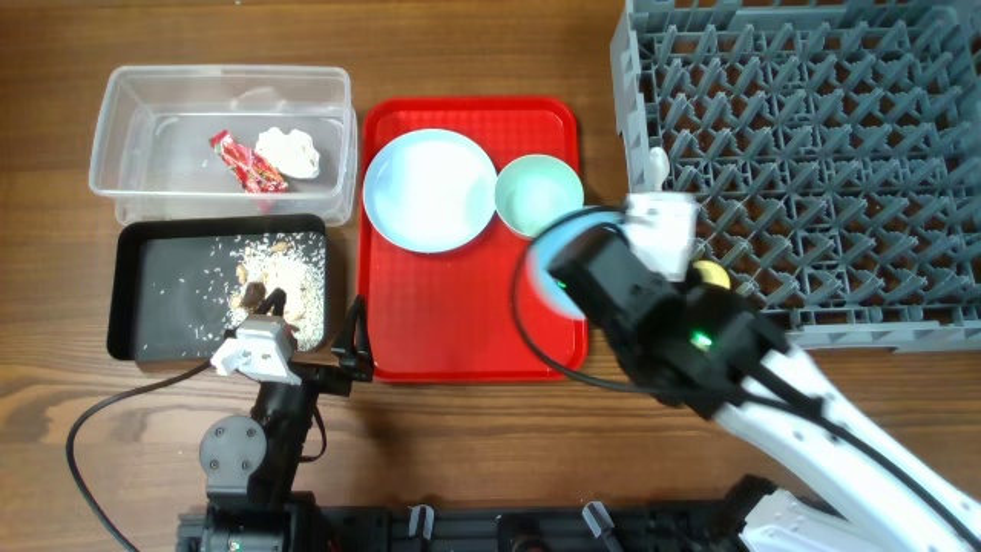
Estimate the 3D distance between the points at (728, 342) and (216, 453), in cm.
41.9
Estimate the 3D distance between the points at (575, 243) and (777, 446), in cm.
20.5
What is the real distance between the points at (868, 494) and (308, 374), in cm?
47.6
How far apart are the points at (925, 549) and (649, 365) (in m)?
0.188
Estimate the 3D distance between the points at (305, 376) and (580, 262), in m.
0.312
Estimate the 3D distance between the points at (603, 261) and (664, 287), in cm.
5.2
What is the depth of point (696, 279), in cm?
62.0
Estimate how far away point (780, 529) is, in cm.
62.8
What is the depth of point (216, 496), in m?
0.574
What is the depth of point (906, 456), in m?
0.424
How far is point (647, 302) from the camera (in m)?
0.513
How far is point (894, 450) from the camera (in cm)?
42.6
